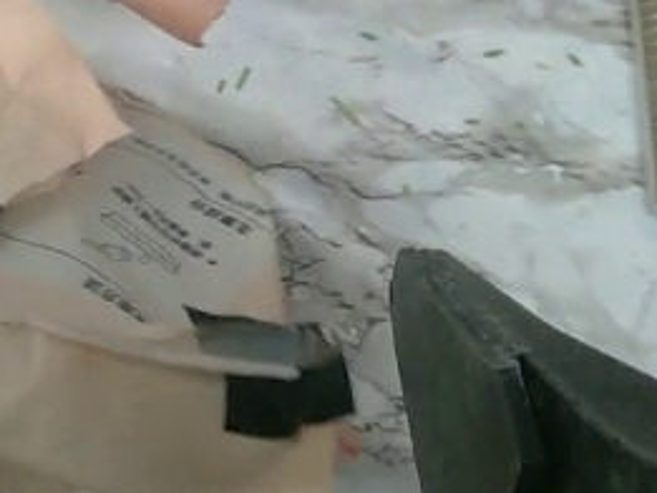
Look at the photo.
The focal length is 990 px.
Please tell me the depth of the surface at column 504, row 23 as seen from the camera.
Approx. 36 cm
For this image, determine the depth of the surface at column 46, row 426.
Approx. 19 cm
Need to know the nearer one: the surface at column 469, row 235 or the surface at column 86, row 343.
The surface at column 86, row 343
